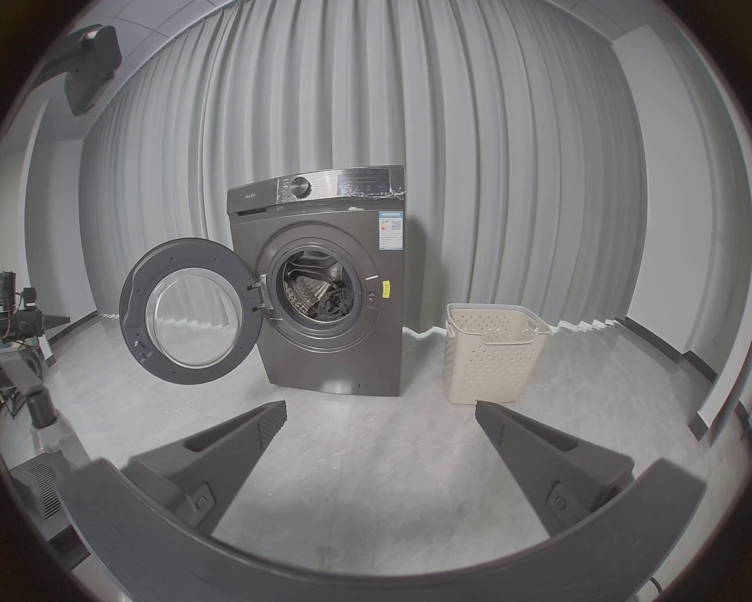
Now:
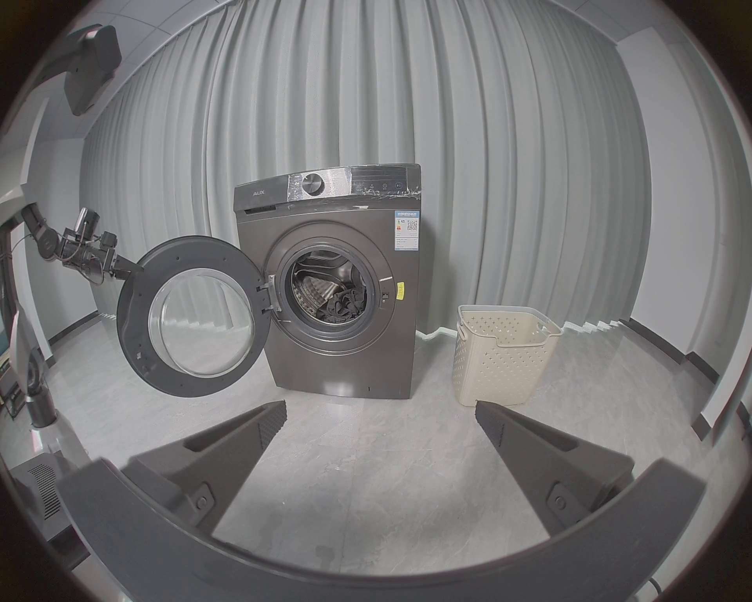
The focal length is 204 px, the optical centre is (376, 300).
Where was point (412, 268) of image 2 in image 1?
[397, 267]
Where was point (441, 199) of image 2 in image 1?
[432, 199]
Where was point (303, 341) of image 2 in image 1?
[294, 338]
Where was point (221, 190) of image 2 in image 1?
[217, 192]
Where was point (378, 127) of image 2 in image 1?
[369, 129]
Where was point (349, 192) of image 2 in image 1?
[335, 194]
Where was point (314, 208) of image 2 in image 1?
[302, 210]
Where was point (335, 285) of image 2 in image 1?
[327, 284]
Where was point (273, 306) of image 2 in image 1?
[265, 305]
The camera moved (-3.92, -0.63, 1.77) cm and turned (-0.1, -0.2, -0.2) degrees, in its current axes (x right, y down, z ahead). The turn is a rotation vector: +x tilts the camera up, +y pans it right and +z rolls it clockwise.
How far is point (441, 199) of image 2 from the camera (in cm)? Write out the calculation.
Same point in image 1: (432, 199)
Lens distortion: too large to triangulate
Depth by eye ~ 97.7 cm
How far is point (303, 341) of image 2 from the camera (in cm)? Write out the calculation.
Same point in image 1: (294, 338)
Lens distortion: small
Corrected for the turn = (294, 338) rotated by (0.1, 0.2, 0.2) degrees = (295, 337)
Parallax in x = 295 - 303 = -8 px, too small to triangulate
Depth by eye ~ 71.9 cm
